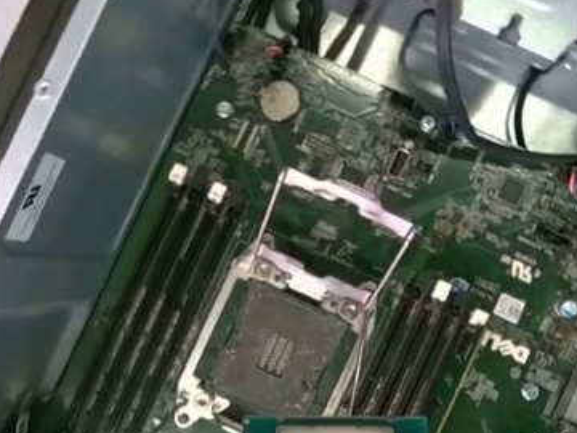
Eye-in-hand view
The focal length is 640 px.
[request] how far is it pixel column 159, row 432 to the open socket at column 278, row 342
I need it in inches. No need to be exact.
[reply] 3
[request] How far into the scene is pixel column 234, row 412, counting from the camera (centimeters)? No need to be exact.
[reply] 31
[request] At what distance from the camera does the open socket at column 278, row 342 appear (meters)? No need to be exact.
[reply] 0.31
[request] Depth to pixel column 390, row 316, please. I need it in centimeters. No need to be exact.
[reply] 31
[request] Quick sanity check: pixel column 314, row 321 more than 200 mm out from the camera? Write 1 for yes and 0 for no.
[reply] 1
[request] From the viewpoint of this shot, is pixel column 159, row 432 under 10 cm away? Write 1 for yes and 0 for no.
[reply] 0
